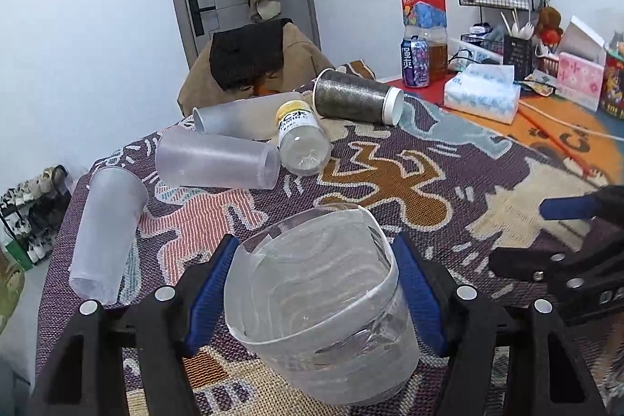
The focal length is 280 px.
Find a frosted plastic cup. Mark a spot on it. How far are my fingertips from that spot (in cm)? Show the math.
Where the fingertips would meet: at (314, 240), depth ≈ 13.1 cm
Frosted plastic cup: at (190, 158), depth ≈ 33.6 cm
Forward = object depth - fingertip depth = 33.6 - 13.1 = 20.5 cm
Right of the fingertips ≈ -15.7 cm
Down from the fingertips ≈ -4.5 cm
Straight-line distance = √(forward² + right² + down²) = √(20.5² + (-15.7)² + (-4.5)²) = 26.2 cm
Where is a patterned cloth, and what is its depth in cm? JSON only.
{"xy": [438, 176], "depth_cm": 31.8}
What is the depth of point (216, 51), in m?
0.962
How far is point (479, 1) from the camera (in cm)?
62.7
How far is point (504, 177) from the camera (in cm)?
29.2
